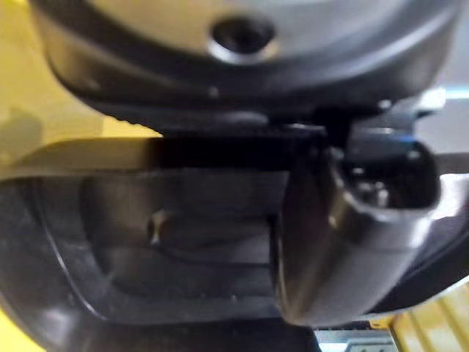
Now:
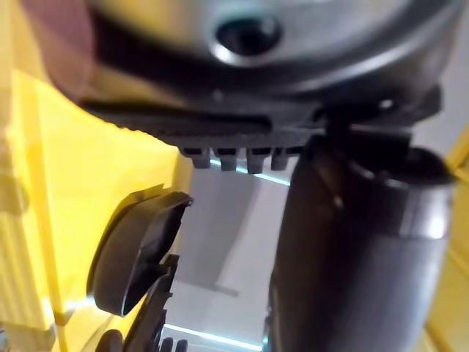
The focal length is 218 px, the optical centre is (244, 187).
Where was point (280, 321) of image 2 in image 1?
on the gripper
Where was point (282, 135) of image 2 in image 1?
on the gripper
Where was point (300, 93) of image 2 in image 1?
on the gripper
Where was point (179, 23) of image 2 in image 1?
moved
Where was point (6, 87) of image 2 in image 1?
out of view
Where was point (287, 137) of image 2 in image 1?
on the gripper
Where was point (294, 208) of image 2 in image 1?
on the gripper
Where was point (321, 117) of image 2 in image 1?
on the gripper
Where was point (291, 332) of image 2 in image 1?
on the gripper
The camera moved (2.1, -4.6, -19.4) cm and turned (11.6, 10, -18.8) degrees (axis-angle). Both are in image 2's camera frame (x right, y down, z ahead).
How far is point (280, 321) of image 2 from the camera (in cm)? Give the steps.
Match in image 1: it moves with the camera, so can't triangulate
Estimated depth ≈ 7.3 cm
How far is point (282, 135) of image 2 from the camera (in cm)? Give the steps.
Match in image 1: it moves with the camera, so can't triangulate
Estimated depth ≈ 6.5 cm
